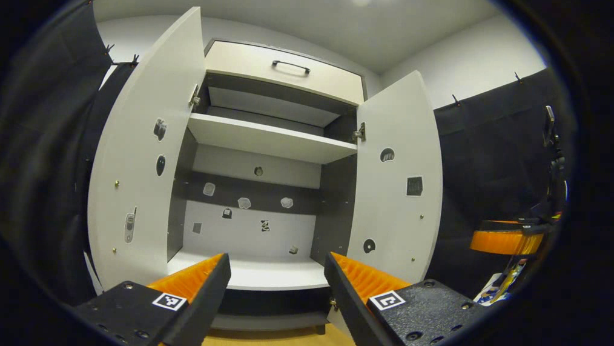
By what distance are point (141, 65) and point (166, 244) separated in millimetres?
421

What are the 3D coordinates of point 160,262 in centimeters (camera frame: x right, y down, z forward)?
(-30.4, 23.2, 28.6)

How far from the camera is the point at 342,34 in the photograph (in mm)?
1508

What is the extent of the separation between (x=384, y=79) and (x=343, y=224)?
7.898 feet

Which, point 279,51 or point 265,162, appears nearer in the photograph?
point 279,51

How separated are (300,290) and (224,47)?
0.879m

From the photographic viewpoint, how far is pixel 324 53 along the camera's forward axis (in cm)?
171.3

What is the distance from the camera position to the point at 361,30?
1408 millimetres

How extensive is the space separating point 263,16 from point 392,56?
153.2cm

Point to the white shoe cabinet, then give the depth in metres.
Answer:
[268, 140], 0.533 metres

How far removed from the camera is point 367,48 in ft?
5.561

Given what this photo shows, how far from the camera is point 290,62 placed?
510 mm

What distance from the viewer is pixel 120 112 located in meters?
0.126

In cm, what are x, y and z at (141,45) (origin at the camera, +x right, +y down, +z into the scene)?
(-131.3, -119.0, 78.8)

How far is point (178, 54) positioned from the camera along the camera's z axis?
0.214m

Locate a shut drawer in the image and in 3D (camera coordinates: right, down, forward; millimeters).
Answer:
[290,67], at (-38, -361, 505)

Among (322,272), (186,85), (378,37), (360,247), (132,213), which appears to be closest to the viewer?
(132,213)

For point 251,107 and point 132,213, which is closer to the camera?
point 132,213

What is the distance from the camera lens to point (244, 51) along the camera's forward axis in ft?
1.502
